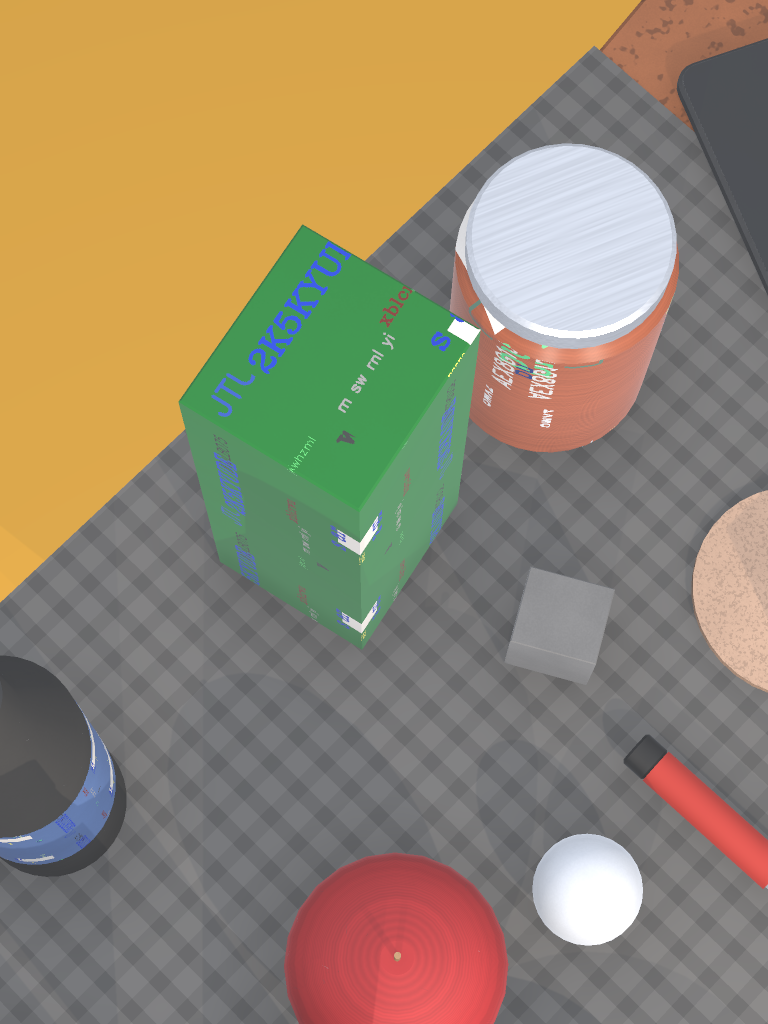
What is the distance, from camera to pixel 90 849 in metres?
0.836

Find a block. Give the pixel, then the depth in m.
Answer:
(559, 625), 0.849 m

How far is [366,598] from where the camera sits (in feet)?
2.674

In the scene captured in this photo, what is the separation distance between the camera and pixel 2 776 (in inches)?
27.65

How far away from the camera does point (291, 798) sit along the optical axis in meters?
0.870

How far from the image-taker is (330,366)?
2.314ft

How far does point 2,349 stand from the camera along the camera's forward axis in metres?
1.739

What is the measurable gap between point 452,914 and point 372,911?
29mm

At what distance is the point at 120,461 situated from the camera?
171.3cm

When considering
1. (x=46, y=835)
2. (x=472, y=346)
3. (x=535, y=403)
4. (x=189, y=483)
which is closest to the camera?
(x=472, y=346)

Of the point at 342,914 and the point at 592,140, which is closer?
the point at 342,914

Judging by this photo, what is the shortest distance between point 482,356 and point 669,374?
4.81 inches

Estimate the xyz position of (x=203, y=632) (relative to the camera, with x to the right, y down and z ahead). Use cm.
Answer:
(-7.5, 5.0, 88.9)

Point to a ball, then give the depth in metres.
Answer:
(587, 889), 0.818 metres

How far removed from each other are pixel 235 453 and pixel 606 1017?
0.943 ft

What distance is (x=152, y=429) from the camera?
5.644ft

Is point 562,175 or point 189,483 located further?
point 189,483

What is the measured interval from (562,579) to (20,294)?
39.02 inches

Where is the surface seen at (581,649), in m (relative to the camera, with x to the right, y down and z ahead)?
(0.078, 0.054, 0.846)
